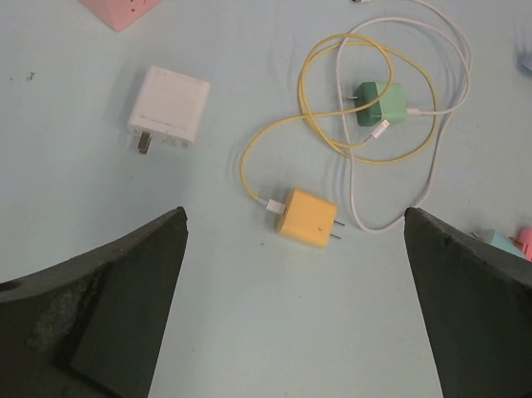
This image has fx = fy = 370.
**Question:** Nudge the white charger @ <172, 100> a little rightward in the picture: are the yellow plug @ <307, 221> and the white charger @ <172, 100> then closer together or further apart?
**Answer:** closer together

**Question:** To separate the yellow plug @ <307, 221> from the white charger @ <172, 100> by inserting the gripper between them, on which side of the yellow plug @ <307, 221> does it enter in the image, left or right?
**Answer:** left

